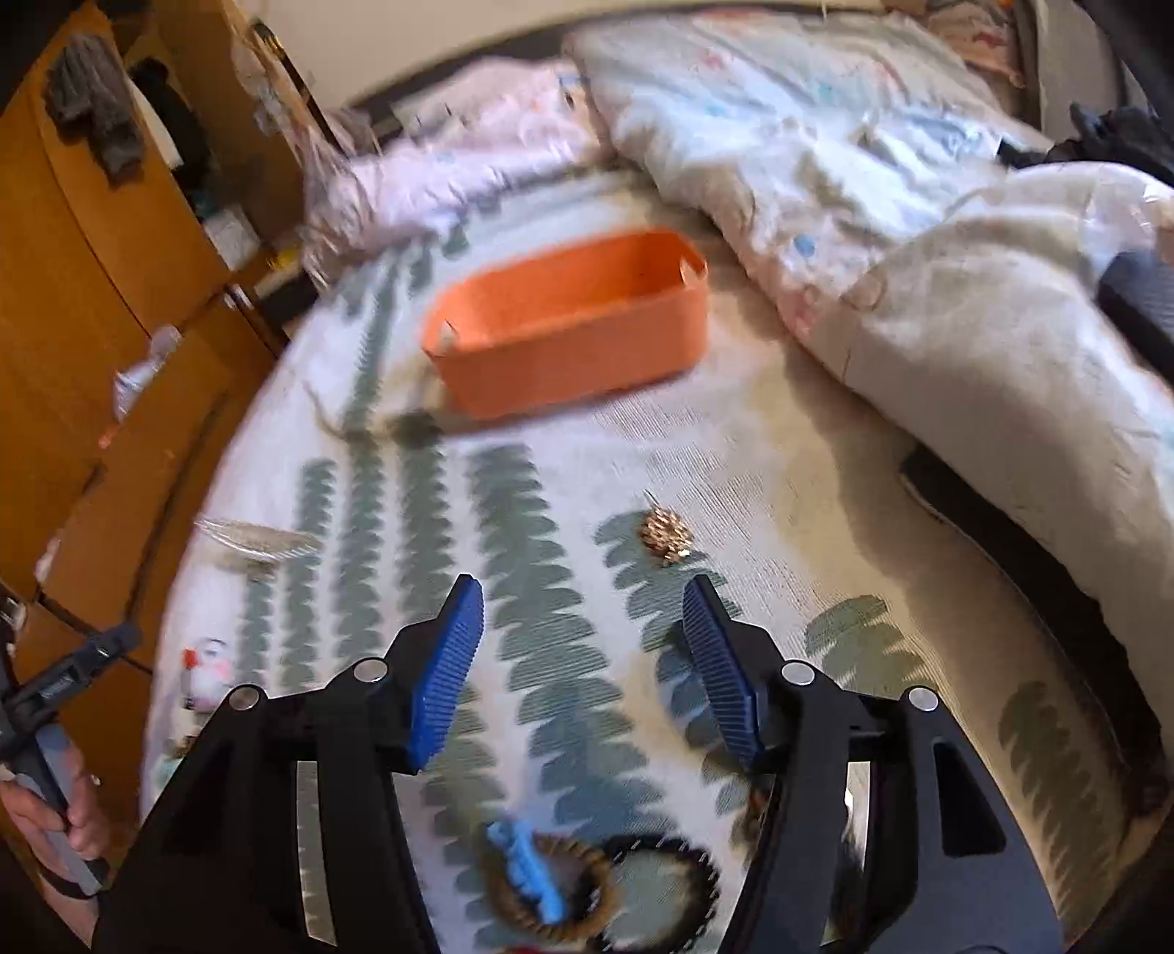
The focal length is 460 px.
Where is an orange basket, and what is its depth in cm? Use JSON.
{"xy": [572, 337], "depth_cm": 25.6}
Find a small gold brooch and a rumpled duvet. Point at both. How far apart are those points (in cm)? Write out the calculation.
Small gold brooch: at (665, 536), depth ≈ 22.1 cm
Rumpled duvet: at (882, 221), depth ≈ 23.8 cm
Gap across the image ≈ 27.6 cm
Depth gap = 23.8 − 22.1 = 1.7 cm
Total distance = √(gap across the image² + depth gap²) = √(27.6² + 1.7²) = 27.7 cm
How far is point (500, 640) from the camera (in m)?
0.20
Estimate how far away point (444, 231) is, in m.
0.70
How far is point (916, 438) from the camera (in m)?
0.20
